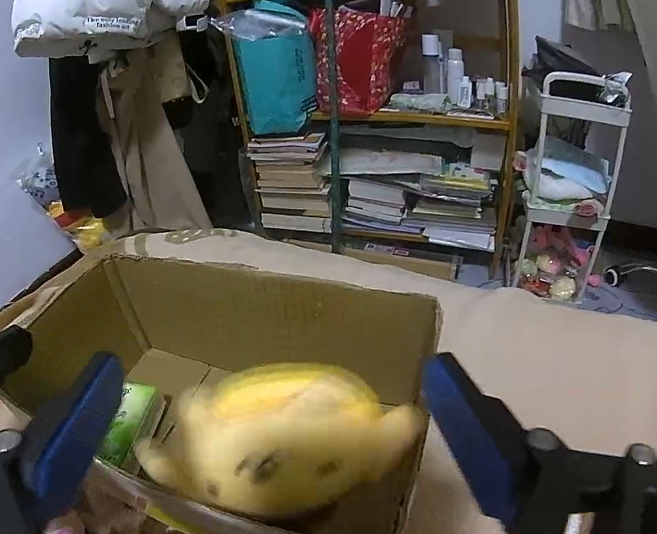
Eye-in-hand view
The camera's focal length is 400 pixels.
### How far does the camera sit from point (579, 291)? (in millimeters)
840

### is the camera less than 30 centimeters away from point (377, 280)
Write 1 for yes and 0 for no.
0

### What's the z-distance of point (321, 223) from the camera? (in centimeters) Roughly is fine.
108

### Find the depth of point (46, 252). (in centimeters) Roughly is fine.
107

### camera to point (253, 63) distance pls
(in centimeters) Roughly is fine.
83

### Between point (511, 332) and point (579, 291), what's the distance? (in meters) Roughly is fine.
0.66

